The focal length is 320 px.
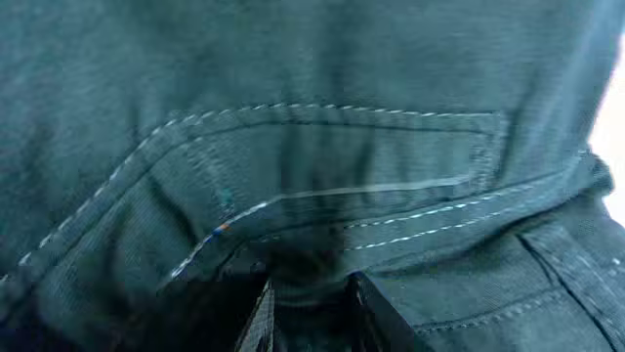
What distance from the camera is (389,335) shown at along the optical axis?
0.060m
